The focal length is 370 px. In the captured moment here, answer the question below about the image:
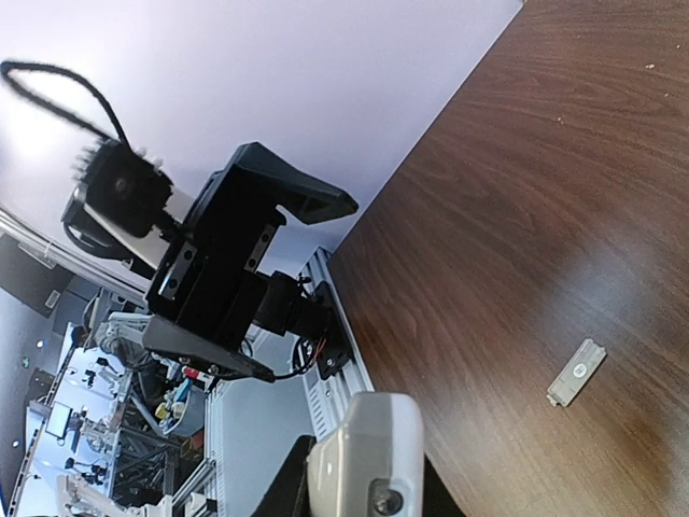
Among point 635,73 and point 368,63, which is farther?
point 368,63

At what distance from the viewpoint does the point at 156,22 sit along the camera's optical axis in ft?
1.57

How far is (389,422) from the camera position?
0.06 meters

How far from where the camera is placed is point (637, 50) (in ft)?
0.99

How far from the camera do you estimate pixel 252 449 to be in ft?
2.00

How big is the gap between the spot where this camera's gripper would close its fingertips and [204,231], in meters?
0.16

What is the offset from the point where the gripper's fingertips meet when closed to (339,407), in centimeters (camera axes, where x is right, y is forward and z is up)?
(-1.6, 38.3, -15.3)

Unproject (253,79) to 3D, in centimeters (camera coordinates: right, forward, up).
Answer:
(-16.8, 57.2, 30.9)

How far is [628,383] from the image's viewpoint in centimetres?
21.1

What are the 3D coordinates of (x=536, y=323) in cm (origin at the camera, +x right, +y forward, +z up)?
(17.4, 30.7, -6.3)

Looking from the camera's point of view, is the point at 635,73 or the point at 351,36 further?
the point at 351,36

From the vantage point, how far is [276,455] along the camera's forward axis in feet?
1.77

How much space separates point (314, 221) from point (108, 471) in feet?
11.67

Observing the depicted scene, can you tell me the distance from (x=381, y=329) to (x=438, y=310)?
9.9 centimetres

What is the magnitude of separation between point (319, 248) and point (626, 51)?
66.0 centimetres

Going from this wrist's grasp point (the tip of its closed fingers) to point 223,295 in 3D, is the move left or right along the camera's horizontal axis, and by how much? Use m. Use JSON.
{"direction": "left", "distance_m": 0.083}

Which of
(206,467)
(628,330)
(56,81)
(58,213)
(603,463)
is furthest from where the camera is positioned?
(206,467)

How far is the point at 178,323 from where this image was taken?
20.8 cm

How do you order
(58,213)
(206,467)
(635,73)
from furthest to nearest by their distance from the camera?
(206,467)
(58,213)
(635,73)

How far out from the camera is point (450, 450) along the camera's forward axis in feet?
1.03

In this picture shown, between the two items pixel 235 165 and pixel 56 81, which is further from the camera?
pixel 56 81

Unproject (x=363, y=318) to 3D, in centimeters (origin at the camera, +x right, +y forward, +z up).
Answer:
(2.0, 53.5, -9.1)

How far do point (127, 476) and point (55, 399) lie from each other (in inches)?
39.91

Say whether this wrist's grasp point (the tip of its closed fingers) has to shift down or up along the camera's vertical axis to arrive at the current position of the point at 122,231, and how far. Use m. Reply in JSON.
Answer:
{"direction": "up", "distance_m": 0.068}

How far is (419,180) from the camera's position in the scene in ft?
1.92

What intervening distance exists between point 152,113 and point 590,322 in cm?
70.0

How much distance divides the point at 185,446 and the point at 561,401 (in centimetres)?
362.8
